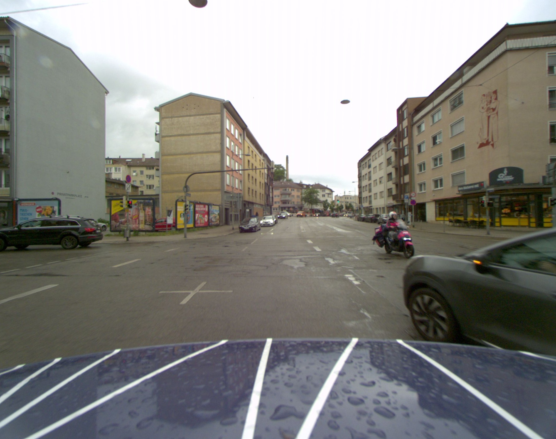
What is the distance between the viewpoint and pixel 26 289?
6.15 m

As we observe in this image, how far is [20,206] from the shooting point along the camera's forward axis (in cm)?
2065

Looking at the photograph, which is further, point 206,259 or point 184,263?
point 206,259

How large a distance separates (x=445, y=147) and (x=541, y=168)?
10.0m

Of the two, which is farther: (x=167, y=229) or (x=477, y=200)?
(x=477, y=200)

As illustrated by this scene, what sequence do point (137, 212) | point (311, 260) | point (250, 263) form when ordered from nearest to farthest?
point (250, 263) < point (311, 260) < point (137, 212)

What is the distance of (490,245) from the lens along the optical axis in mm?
18886

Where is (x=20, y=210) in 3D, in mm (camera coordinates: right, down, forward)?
(-21817, -810, 20650)

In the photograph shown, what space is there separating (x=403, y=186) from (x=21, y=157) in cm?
4684

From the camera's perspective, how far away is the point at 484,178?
24109 millimetres

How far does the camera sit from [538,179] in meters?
21.2

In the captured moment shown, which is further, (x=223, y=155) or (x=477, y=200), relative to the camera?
(x=223, y=155)

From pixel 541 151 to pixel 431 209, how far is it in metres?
13.5

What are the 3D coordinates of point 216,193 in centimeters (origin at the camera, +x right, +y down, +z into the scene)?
(-896, -386, 3637)

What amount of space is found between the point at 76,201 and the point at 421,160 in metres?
43.7

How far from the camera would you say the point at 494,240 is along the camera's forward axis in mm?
21160

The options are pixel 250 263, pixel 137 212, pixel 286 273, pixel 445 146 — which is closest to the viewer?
pixel 250 263

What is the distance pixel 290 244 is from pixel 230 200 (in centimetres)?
1511

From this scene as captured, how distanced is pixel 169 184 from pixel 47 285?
109 ft

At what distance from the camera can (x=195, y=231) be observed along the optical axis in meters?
26.6

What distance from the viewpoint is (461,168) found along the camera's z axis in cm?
2746

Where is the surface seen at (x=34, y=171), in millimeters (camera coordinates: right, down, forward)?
(-22257, -4383, 22231)

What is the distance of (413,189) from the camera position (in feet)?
126
